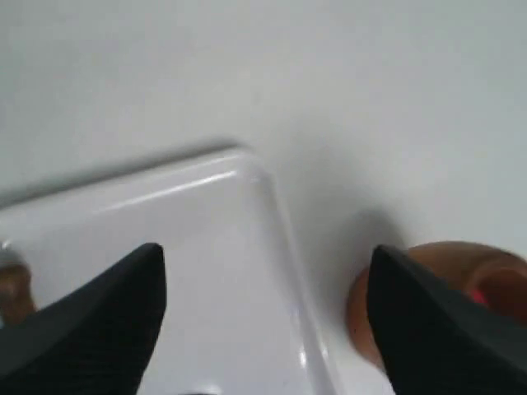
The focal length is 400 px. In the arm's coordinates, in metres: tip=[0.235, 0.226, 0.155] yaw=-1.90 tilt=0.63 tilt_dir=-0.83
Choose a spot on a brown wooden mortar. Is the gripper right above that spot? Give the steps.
Brown wooden mortar: at (461, 262)
Where the gripper would land: (175, 272)
Gap right in the picture: about 0.149 m
Gap up in the picture: about 0.011 m
Picture right, in the arm's axes = (cos(yaw), sin(yaw)) = (cos(-1.90), sin(-1.90)) = (-0.323, -0.946)
Picture up, in the arm's axes = (-sin(yaw), cos(yaw)) = (0.946, -0.323)
Move = gap right * picture right + gap up * picture up = 0.149 * (-0.323, -0.946) + 0.011 * (0.946, -0.323) = (-0.038, -0.145) m
Goal = tip + move = (0.235, 0.226) + (-0.038, -0.145) = (0.197, 0.081) m
Length of the move = sqrt((-0.038)^2 + (-0.145)^2) = 0.150 m
Lined up (within 0.02 m)? 0.150 >= 0.02, so no
